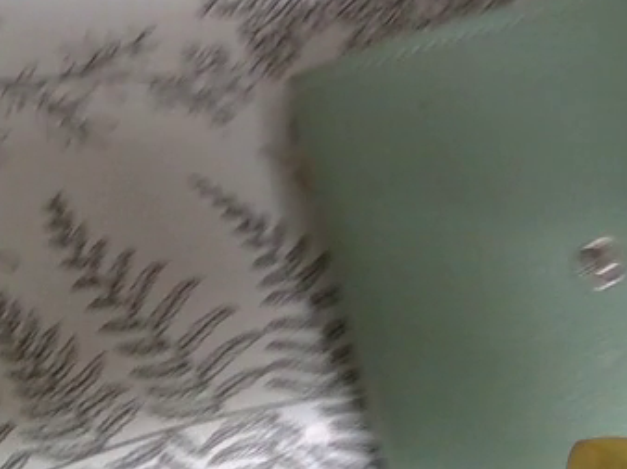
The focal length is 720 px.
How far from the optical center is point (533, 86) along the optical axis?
14.3 centimetres

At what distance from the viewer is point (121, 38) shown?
0.15 m

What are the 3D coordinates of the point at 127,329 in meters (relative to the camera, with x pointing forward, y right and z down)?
(0.145, -0.038, 0.019)

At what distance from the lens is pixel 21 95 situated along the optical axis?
5.45 inches

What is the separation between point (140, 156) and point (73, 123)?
15 mm

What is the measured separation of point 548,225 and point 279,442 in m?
0.07

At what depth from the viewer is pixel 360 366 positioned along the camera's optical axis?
0.15m

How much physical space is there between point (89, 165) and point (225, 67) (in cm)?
3.6

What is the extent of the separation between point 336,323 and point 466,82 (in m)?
0.06

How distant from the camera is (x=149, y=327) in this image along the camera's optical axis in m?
0.15

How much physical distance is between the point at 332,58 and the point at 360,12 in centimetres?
1.3

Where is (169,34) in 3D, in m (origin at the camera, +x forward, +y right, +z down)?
(0.149, -0.031, -0.042)

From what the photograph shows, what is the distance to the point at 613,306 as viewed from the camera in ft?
0.46

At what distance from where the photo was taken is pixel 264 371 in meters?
0.15

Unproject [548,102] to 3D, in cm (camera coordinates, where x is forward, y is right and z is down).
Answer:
(14.3, 4.5, -2.6)

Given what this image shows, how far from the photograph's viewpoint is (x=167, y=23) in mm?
149

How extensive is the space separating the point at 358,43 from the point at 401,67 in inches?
0.87

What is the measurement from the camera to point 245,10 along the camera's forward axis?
15.6 centimetres
